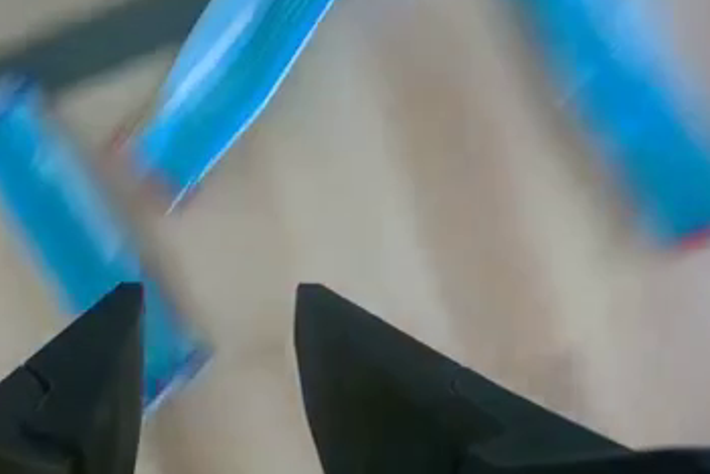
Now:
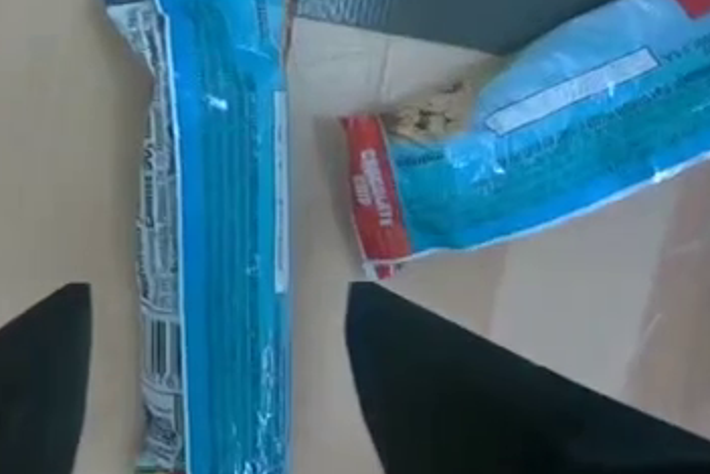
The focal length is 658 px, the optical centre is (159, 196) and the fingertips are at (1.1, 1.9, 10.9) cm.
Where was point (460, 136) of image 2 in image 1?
[161, 116]
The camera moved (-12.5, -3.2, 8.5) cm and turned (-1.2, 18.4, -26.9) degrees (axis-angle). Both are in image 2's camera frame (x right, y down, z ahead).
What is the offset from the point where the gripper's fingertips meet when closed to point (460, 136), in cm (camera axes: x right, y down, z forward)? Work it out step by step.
Match in image 1: (161, 116)
Lens distortion: small
Corrected for the turn = (161, 116) rotated by (1.2, -18.4, 26.9) degrees = (-8, 58)
Parallax in x = -8 − 460 = -468 px
Pixels from centre = -8 − 159 = -167 px
Depth = (focal length × move right − pixels from centre × move ahead) ÷ parallax = (658 × (-12.5) − (-167) × 8.5) ÷ (-468) = (-8225 − (-1419.5)) ÷ (-468) = -6805.5 ÷ (-468) = 14.5 cm
Right of the camera = (x − centre x) × depth ÷ focal length = (460 − 159) × 14.5 ÷ 658 = 6.6 cm
Down from the camera = (y − centre y) × depth ÷ focal length = (136 − 196) × 14.5 ÷ 658 = -1.3 cm
Offset = (right, down, depth) − fingertips = (6.6, -1.3, 14.5) − (1.1, 1.9, 10.9) = (5.5, -3.2, 3.6) cm
If I closed now, would that point be between the fingertips? no
